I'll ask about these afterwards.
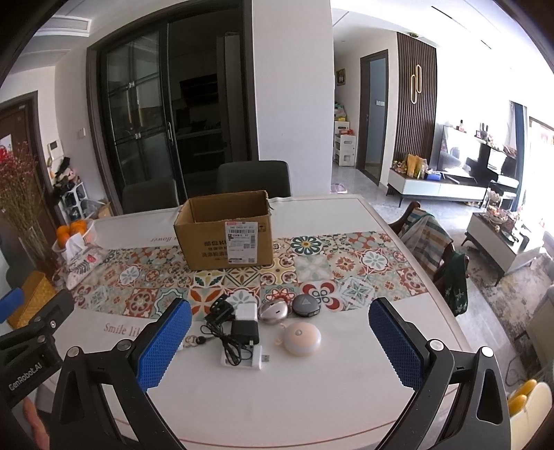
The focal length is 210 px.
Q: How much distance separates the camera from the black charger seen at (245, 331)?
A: 37.7 cm
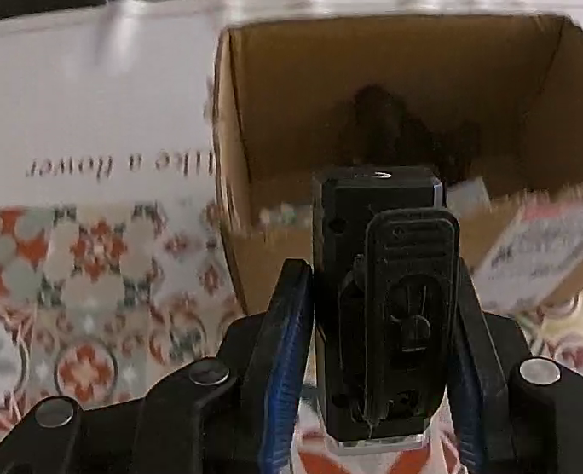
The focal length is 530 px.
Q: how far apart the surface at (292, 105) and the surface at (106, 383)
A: 23.4 cm
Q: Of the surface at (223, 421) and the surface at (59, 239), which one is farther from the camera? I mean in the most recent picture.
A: the surface at (59, 239)
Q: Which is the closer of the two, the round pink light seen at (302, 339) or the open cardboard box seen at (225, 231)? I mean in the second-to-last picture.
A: the round pink light
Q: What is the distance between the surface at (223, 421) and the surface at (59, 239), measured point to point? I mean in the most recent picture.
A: 37.2 cm
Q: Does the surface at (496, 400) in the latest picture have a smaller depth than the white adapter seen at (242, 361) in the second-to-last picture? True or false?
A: true
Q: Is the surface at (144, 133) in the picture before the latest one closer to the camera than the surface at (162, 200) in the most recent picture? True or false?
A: false
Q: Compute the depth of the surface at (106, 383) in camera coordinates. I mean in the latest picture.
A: 34.1 cm
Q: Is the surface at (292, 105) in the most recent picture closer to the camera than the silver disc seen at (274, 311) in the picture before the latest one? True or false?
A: true
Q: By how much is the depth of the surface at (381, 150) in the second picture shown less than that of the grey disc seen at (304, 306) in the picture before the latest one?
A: 7.7 cm
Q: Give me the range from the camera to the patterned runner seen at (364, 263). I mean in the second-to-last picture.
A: 56.0 cm
